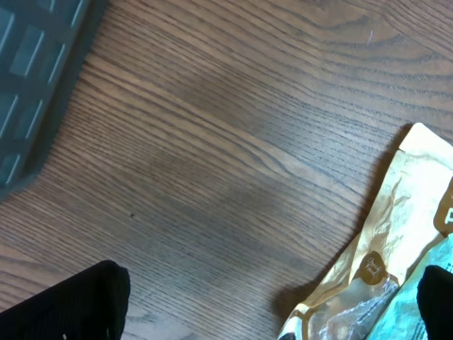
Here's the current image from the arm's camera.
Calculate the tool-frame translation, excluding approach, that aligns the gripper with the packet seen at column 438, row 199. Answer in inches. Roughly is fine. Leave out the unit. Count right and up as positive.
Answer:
5, -2
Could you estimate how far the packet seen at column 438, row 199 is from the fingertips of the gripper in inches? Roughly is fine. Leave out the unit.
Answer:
7
